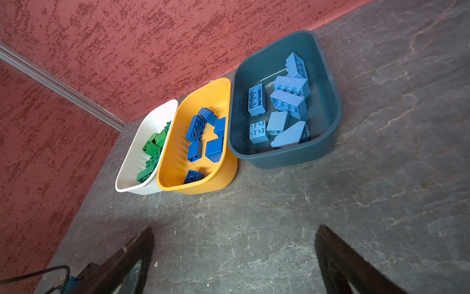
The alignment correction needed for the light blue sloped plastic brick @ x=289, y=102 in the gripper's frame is 101 mm right and 19 mm up.
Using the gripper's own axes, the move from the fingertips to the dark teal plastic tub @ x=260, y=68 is 68 mm right, 59 mm up and 342 mm forward.
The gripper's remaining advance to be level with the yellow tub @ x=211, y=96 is 369 mm.
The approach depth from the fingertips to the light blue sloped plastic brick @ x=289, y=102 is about 216 mm.
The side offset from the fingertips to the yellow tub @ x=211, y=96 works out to 49 mm left.
